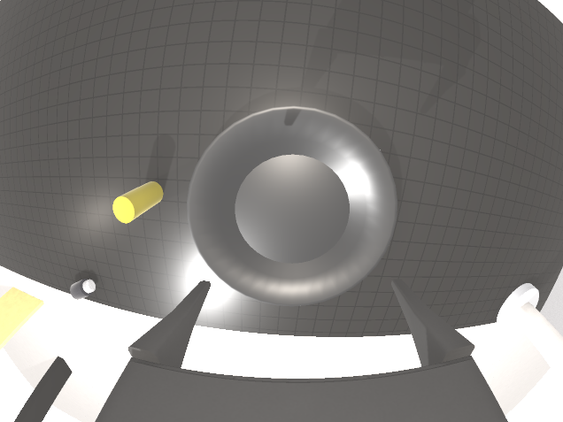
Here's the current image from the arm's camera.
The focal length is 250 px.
camera-nearest of the spot at pixel (33, 178) and the cylinder at (137, 202): cylinder at (137, 202)
the plug at (82, 288) ↔ the plate at (292, 206) distance (cm): 28.8
camera depth of the spot at pixel (520, 188) (cm): 21.3
